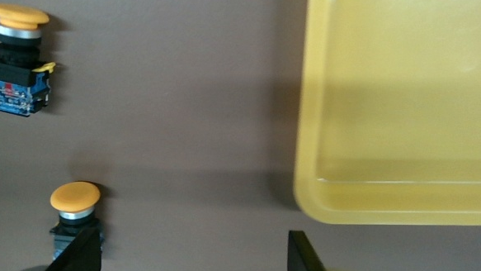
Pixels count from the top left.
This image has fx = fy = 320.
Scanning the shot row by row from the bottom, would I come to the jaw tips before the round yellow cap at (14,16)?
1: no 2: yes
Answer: 2
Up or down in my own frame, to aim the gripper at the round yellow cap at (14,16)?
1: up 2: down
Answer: 1
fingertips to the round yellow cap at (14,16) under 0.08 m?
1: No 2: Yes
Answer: 1
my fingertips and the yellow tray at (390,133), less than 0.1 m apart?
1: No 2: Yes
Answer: 1
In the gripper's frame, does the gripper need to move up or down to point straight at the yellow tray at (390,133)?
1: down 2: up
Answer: 2
